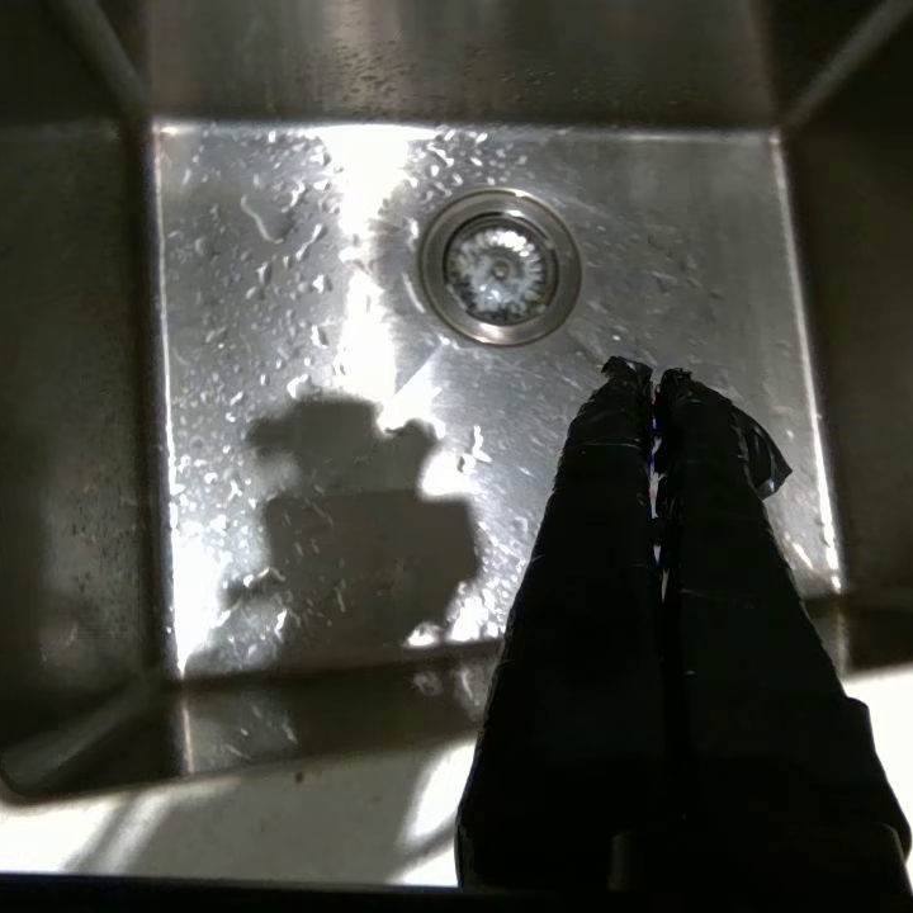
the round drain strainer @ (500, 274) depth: 0.582 m
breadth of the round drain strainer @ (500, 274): 0.111 m
